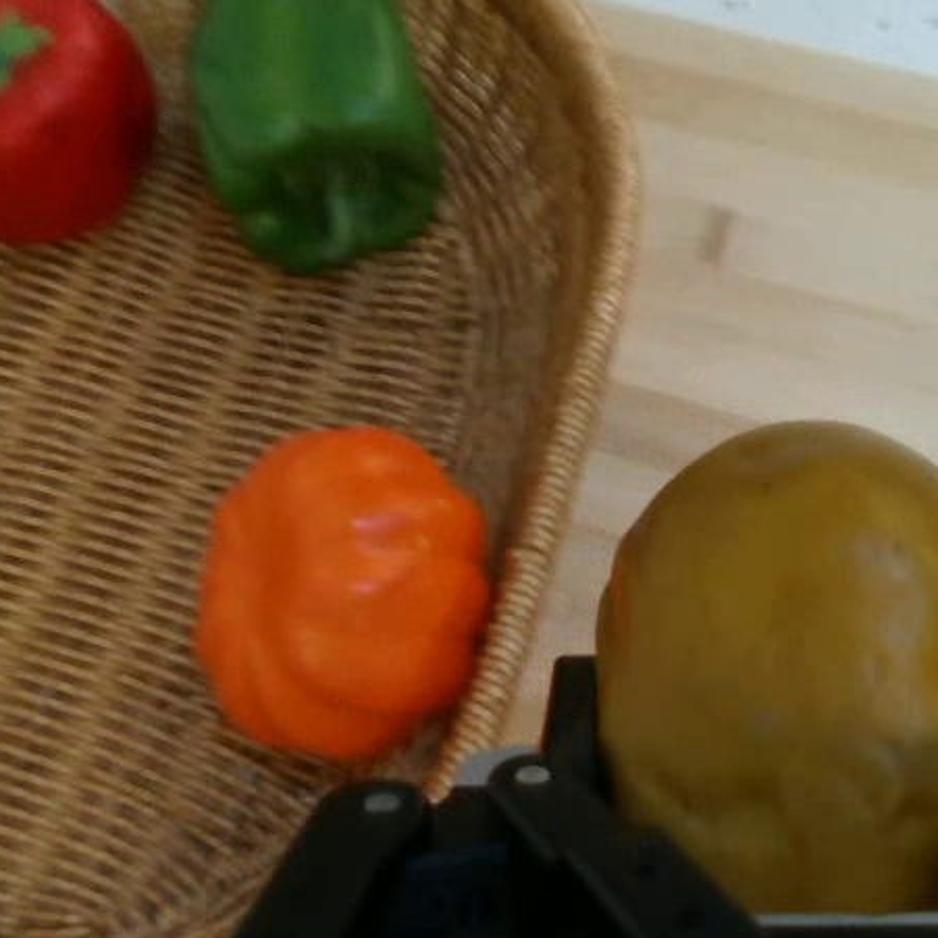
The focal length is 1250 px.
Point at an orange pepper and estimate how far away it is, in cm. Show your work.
Location: (348, 591)
Edge pixels: (309, 754), (383, 429)
Apparent size = √((383 − 309)² + (754 − 429)²) = 333 px
Real size ≈ 8.0 cm
Depth = focal length × real size ÷ apparent size = 1250 × 8.0 ÷ 333 = 30.0 cm
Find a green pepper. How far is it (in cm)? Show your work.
Location: (313, 123)
Edge pixels: (198, 143), (436, 120)
Apparent size = √((436 − 198)² + (143 − 120)²) = 239 px
Real size ≈ 6.5 cm
Depth = focal length × real size ÷ apparent size = 1250 × 6.5 ÷ 239 = 34.0 cm
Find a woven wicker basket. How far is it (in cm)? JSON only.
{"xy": [560, 419], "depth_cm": 30.2}
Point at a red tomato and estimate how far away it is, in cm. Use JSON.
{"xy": [9, 107], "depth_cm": 34.8}
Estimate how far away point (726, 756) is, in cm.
14.3
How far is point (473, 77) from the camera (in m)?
0.39
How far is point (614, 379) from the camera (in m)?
0.38
